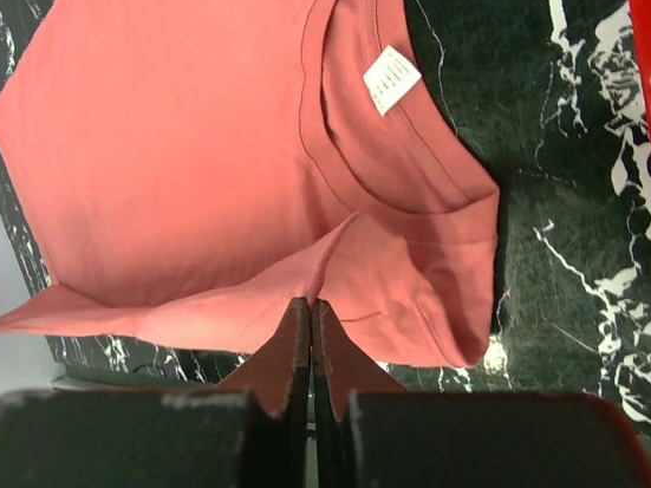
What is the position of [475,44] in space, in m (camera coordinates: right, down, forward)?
(0.079, -0.105, 0.244)

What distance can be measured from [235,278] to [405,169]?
200 mm

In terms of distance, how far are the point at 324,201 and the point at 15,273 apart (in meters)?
0.677

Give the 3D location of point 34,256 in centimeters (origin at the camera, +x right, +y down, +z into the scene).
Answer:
(-44.6, 2.0, 69.5)

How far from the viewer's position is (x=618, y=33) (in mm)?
207

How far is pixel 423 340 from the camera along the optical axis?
0.285 metres

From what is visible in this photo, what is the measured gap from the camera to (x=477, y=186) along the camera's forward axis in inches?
10.23

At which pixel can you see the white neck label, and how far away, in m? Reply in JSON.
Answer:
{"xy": [390, 79], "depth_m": 0.272}

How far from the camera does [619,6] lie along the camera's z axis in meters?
0.205

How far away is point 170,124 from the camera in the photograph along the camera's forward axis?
16.05 inches

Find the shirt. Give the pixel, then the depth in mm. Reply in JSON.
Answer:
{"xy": [171, 136], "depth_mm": 412}

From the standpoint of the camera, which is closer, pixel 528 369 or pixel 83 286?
pixel 528 369

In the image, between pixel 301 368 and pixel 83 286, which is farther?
pixel 83 286

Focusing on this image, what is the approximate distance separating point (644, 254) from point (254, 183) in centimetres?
25.8

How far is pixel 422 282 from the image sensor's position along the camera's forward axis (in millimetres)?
277

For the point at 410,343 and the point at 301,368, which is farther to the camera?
the point at 410,343

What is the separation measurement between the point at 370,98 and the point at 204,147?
0.166 m

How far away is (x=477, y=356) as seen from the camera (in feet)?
0.929

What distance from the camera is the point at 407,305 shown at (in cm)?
28.1
